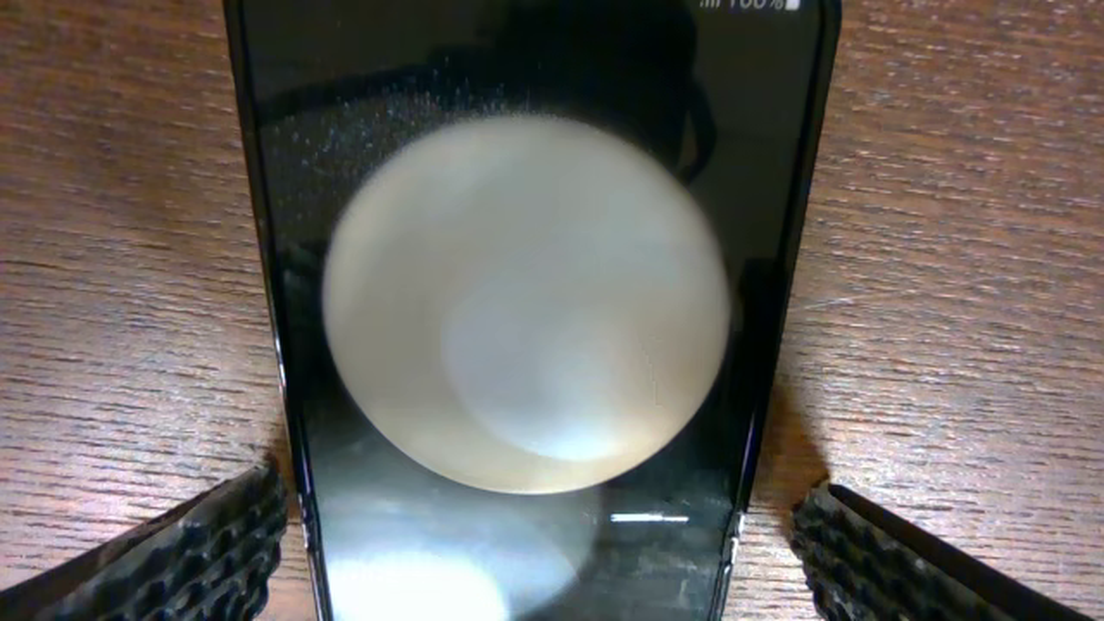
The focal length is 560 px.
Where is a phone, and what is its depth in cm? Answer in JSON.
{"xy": [696, 76], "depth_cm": 7.2}
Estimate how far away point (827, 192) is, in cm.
7.9
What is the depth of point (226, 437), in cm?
9.5
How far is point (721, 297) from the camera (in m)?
0.081
